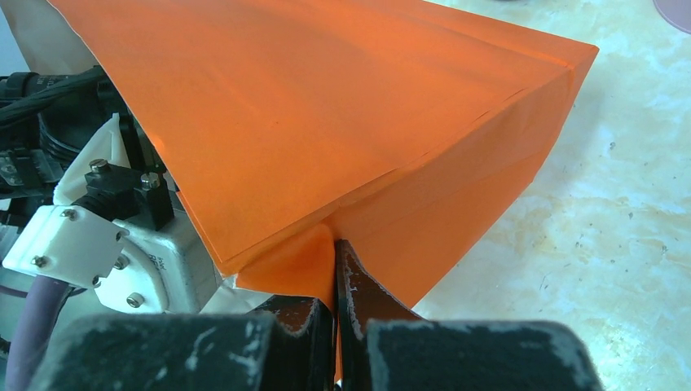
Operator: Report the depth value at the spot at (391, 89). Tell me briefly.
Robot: 162 millimetres or so.
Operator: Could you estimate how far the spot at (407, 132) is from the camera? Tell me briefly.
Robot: Maybe 143 millimetres.
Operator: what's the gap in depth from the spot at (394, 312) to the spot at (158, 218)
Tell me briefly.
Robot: Looks like 39 millimetres.
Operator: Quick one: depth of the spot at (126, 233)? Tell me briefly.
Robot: About 112 millimetres.
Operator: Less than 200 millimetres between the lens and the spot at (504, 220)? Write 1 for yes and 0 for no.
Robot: 0
